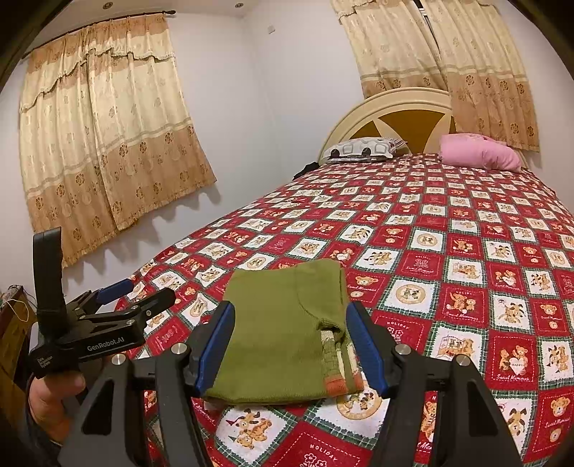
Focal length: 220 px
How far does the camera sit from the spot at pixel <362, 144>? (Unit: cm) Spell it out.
One hundred thirty-nine centimetres
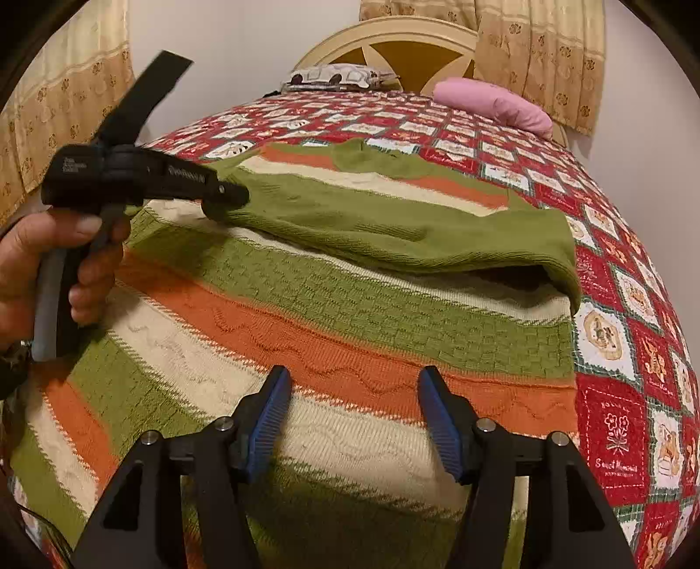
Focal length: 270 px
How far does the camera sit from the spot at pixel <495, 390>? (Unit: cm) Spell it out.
Twelve centimetres
